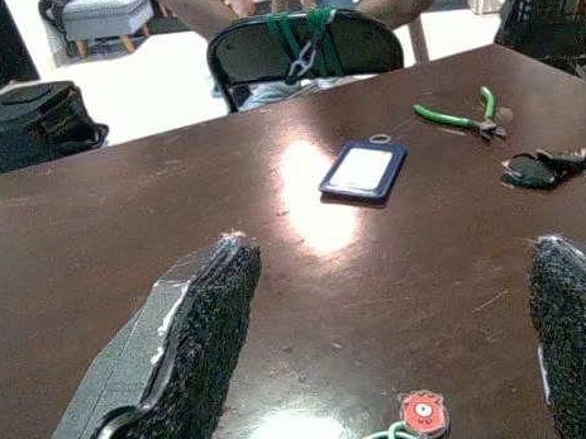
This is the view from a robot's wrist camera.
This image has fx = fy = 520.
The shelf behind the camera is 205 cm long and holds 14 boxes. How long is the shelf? 205 cm
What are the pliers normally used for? They are used for gripping or cutting things such as wire.
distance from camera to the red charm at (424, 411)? 30.2 centimeters
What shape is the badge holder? Rectangular
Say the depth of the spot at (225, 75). 105.8 centimeters
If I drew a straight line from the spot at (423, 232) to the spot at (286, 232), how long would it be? 12.1 centimeters
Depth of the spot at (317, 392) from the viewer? 32.6 centimeters
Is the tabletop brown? Yes, the tabletop is dark brown.
